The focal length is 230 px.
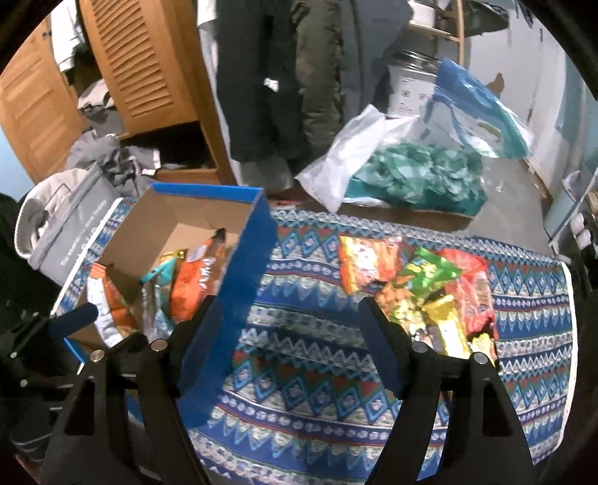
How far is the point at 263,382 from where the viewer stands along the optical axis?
235mm

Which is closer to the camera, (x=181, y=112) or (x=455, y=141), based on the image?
(x=455, y=141)

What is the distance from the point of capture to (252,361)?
259 millimetres

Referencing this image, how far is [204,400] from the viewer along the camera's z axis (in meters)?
0.202

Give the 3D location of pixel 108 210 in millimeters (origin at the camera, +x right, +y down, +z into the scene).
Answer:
(-519, -90, 510)

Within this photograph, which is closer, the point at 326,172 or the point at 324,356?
the point at 324,356

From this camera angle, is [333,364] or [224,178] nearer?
[333,364]

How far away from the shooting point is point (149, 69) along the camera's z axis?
461 mm

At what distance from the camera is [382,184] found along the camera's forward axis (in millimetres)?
396

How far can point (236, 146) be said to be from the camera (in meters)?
0.543

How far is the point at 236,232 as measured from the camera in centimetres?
38.5

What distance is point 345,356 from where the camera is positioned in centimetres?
25.4

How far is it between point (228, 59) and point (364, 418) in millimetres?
695

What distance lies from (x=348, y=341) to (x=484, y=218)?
560mm

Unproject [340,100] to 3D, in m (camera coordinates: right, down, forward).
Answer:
(0.107, -0.297, 0.412)

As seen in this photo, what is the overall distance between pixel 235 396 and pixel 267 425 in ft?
0.183

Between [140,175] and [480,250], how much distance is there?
1.181 meters

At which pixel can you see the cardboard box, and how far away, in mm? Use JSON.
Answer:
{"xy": [253, 243], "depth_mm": 280}
